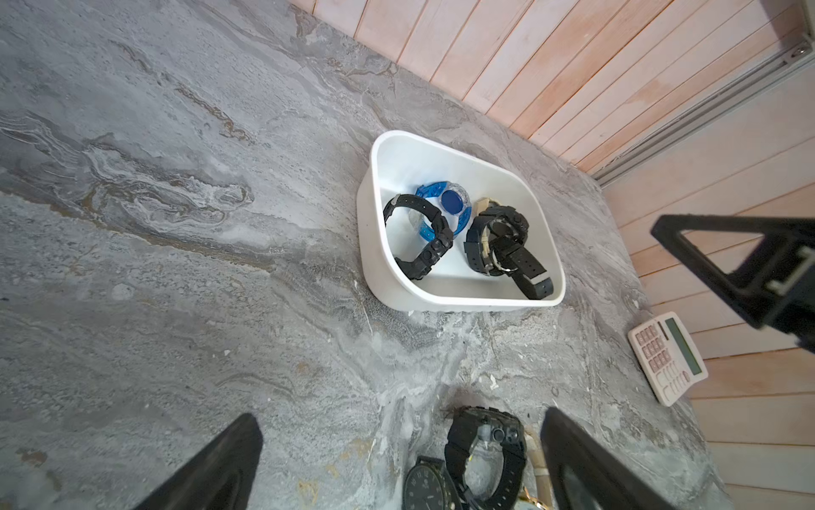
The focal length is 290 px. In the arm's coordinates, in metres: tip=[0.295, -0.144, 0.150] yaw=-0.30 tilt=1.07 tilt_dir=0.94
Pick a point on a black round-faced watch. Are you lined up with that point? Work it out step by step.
Black round-faced watch: pixel (428, 493)
Where the gripper would land if lowered vertically: (301, 428)
Error right in the image: about 0.090 m
Error up in the image: about -0.039 m
Image right, in the arm's axes = (cos(yaw), sin(yaw)) = (cos(-0.30), sin(-0.30)) = (0.955, -0.296)
Image up, in the arm's axes = (-sin(yaw), cos(yaw)) = (0.296, 0.955)
Move = error right * image right + error up * image up = 0.090 * (0.955, -0.296) + (-0.039) * (0.296, 0.955) = (0.074, -0.064) m
Target = tip + move = (0.295, -0.144) + (0.074, -0.064) = (0.369, -0.208) m
Distance to move = sqrt(0.074^2 + (-0.064)^2) = 0.098 m
Lined up (within 0.02 m)? 0.098 >= 0.02, so no
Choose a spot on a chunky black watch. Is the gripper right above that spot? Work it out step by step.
Chunky black watch: pixel (417, 268)
Where the gripper would land if lowered vertically: (301, 428)
Error right in the image: about 0.076 m
Error up in the image: about 0.119 m
Image right, in the arm's axes = (cos(yaw), sin(yaw)) = (cos(-0.30), sin(-0.30)) = (0.955, -0.296)
Image up, in the arm's axes = (-sin(yaw), cos(yaw)) = (0.296, 0.955)
Move = error right * image right + error up * image up = 0.076 * (0.955, -0.296) + 0.119 * (0.296, 0.955) = (0.108, 0.091) m
Target = tip + move = (0.295, -0.144) + (0.108, 0.091) = (0.403, -0.053) m
Distance to move = sqrt(0.108^2 + 0.091^2) = 0.141 m
Lined up (within 0.02 m)? 0.141 >= 0.02, so no
